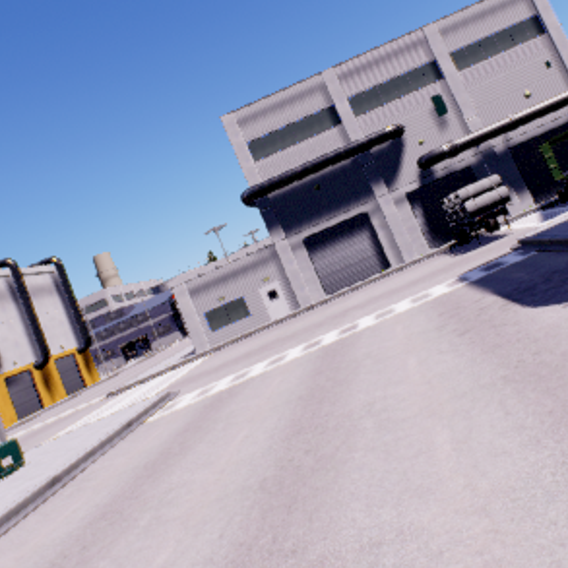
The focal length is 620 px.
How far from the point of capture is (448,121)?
42314 millimetres

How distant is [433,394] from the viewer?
979 centimetres

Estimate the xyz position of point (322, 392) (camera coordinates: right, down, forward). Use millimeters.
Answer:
(889, 2188, 13760)

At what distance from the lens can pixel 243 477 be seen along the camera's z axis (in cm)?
1019

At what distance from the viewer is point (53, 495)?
16.4m

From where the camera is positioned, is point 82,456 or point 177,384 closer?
point 82,456

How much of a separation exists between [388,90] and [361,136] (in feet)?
13.1

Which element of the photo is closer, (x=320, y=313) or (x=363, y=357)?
(x=363, y=357)

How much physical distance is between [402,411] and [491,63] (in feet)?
127

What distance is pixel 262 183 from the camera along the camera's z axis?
142ft

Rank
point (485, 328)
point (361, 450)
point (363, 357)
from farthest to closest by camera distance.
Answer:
point (363, 357)
point (485, 328)
point (361, 450)

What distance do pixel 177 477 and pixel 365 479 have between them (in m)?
5.49

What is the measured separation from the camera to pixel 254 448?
38.2 ft

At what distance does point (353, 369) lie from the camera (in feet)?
48.3

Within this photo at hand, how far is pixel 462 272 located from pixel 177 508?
16871 millimetres

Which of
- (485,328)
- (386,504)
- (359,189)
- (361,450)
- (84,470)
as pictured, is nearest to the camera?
(386,504)

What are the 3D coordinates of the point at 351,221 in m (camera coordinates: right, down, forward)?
(5.00, -4.69, 44.07)

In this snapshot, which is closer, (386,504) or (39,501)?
(386,504)

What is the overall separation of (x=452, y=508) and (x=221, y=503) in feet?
14.2

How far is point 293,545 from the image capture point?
6875 mm

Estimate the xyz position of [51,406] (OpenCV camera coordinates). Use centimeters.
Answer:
(-2328, 1163, 6764)

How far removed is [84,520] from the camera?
485 inches

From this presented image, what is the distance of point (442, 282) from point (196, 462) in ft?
46.1
